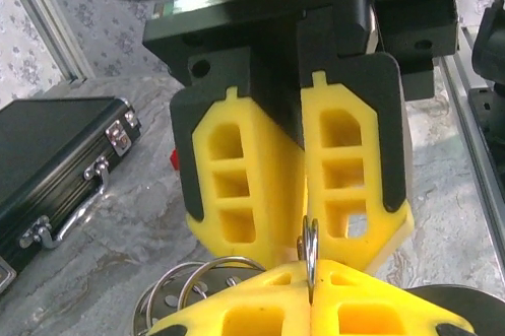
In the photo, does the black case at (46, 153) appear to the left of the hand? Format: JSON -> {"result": true}
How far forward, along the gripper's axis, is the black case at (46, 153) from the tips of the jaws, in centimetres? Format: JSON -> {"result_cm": 31.1}
